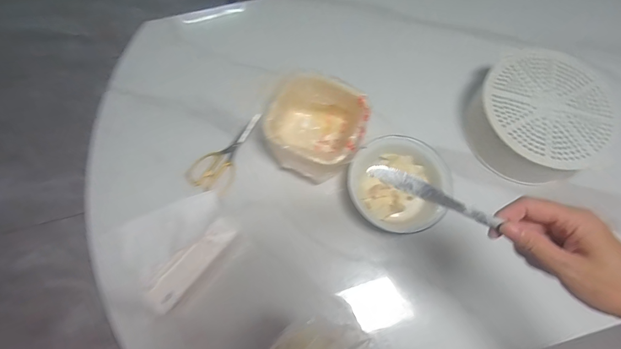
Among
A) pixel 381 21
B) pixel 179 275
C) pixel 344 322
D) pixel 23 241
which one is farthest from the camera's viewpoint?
pixel 23 241

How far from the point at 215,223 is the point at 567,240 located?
45.2 centimetres

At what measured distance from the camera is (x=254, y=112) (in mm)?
692

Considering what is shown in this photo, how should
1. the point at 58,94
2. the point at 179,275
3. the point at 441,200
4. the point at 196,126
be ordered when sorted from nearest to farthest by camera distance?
the point at 441,200 → the point at 179,275 → the point at 196,126 → the point at 58,94

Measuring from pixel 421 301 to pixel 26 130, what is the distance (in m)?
1.698

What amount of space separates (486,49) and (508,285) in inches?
19.52

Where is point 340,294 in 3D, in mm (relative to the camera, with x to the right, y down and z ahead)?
(52, 207, 582)

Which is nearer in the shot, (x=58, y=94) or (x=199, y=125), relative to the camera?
(x=199, y=125)

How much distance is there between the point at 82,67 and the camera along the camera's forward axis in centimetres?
148.1

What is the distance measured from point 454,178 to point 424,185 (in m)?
0.299

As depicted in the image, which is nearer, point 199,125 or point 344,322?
point 344,322

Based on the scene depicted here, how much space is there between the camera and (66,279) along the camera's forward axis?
4.248ft

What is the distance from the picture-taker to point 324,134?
676 millimetres

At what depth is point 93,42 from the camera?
4.841ft

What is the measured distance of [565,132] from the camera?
0.576 m

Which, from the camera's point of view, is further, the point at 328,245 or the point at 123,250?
the point at 328,245

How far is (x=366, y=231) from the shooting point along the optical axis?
617mm

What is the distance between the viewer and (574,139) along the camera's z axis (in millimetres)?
572

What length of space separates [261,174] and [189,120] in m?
0.193

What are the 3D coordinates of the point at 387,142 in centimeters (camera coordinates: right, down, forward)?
(13.9, -5.7, 61.0)

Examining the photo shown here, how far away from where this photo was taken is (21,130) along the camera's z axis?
144.3 centimetres

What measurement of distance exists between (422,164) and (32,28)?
191.6cm

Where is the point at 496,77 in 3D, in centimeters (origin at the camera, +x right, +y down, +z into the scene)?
(33.9, -17.7, 61.7)
